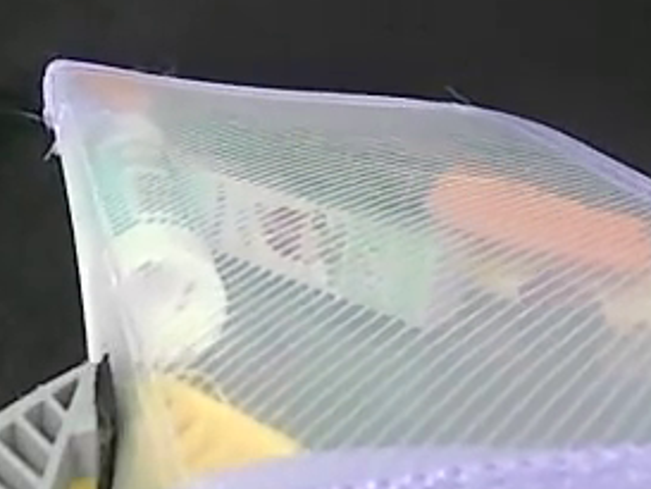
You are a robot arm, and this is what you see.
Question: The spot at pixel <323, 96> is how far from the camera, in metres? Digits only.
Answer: 0.269

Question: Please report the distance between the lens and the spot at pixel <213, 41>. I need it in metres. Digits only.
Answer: 0.261

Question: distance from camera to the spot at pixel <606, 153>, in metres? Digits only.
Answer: 0.292

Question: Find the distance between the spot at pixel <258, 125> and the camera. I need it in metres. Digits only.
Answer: 0.249

